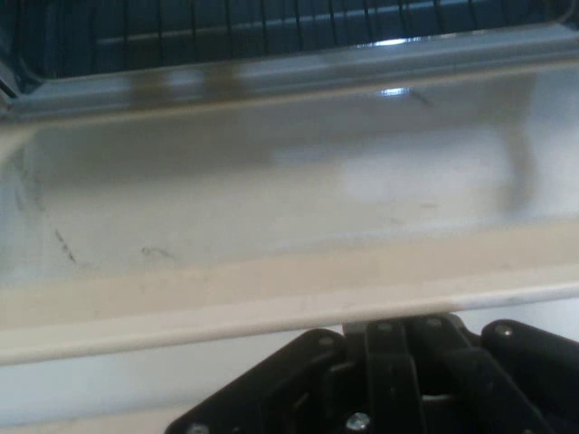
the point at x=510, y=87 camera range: 0.387 m
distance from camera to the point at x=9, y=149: 0.377 m
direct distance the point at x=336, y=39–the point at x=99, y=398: 0.290 m
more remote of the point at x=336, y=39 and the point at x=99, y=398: The point at x=336, y=39
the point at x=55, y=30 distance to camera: 0.394 m
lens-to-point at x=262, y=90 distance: 0.389 m
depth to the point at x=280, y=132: 0.383 m
